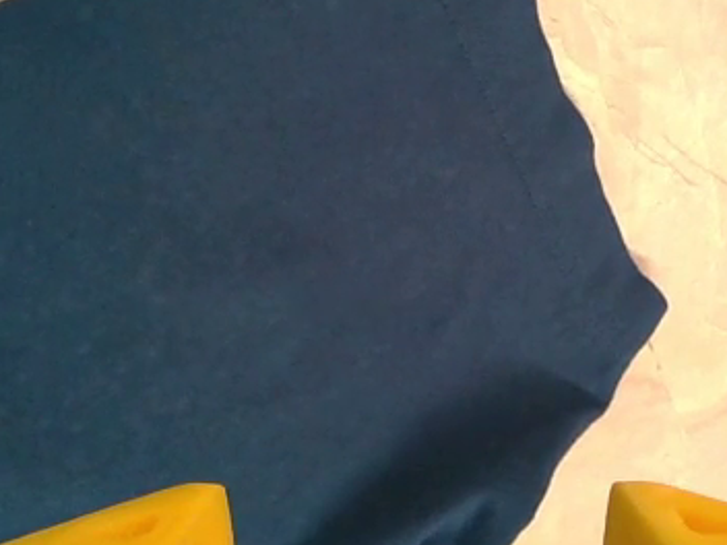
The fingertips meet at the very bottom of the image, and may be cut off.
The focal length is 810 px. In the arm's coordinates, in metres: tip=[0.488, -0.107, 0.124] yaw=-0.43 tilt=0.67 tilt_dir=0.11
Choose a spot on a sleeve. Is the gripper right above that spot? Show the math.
Sleeve: at (236, 240)
Spot straight below the gripper: (157, 336)
Error right in the picture ≈ 0.018 m
Error up in the picture ≈ 0.019 m
Picture right, in the arm's axes = (cos(yaw), sin(yaw)) = (cos(-0.43), sin(-0.43)) = (0.909, -0.417)
Picture up, in the arm's axes = (-sin(yaw), cos(yaw)) = (0.417, 0.909)
Move = error right · picture right + error up · picture up = 0.018 · (0.909, -0.417) + 0.019 · (0.417, 0.909) = (0.024, 0.010) m
Target = tip + move = (0.488, -0.107) + (0.024, 0.010) = (0.512, -0.097) m
Distance to move = √(0.024² + 0.010²) = 0.026 m
Lined up (within 0.02 m)? 0.026 ≥ 0.02, so no
